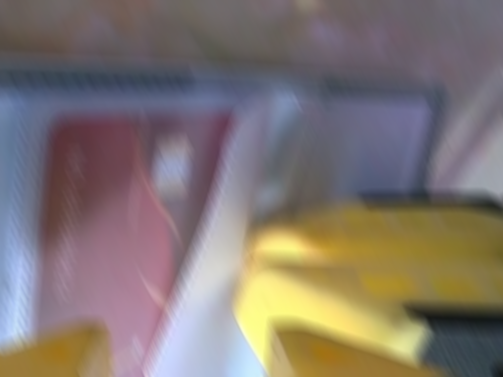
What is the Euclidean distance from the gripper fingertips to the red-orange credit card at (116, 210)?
1.0 inches

